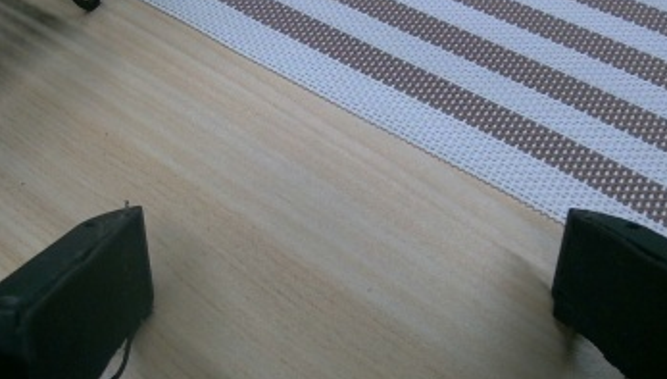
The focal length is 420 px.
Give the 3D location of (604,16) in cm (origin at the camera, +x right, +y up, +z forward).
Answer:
(8.9, 5.7, 14.2)

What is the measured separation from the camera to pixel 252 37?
0.133 m

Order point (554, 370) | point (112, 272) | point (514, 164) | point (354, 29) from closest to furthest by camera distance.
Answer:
1. point (112, 272)
2. point (554, 370)
3. point (514, 164)
4. point (354, 29)

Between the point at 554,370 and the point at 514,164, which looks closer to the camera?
the point at 554,370

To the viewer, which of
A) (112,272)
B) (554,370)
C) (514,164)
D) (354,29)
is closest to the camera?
(112,272)

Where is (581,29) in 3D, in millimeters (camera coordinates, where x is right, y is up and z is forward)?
(80, 52, 139)

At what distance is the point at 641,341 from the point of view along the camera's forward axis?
68 millimetres

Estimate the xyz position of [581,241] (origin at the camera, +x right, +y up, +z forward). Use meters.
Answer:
(0.045, -0.010, 0.079)

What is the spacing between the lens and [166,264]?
0.322 feet

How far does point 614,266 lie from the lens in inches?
2.84

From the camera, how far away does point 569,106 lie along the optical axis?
0.407 feet

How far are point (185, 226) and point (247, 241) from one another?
1.6cm

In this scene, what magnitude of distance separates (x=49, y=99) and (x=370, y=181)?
9.8cm

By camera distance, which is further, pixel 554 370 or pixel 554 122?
pixel 554 122

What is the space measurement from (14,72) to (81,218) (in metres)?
0.059

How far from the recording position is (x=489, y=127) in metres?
0.120

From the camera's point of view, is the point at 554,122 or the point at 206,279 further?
the point at 554,122

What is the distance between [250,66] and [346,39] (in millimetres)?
32

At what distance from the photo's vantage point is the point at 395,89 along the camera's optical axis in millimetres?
125

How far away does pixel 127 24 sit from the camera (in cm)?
13.4

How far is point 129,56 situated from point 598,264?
134 millimetres

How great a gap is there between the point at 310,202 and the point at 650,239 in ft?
0.225

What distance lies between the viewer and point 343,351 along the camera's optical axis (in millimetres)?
91
